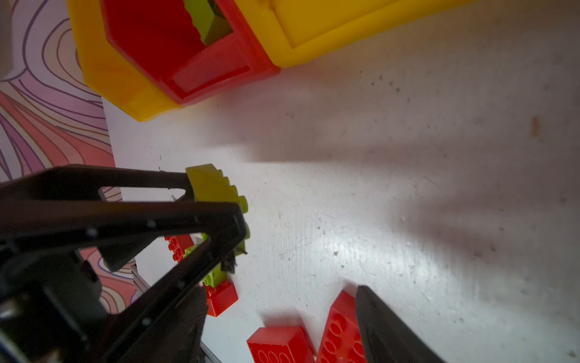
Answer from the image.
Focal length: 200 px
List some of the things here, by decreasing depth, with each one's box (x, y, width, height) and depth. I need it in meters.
- yellow plastic bin: [67, 0, 114, 122], 0.233 m
- red toy brick: [204, 280, 34, 37], 0.231 m
- red plastic bin: [101, 0, 179, 105], 0.167 m
- red toy brick: [247, 326, 67, 37], 0.165 m
- red toy brick: [316, 291, 50, 72], 0.135 m
- yellow plastic bin: [235, 0, 237, 67], 0.096 m

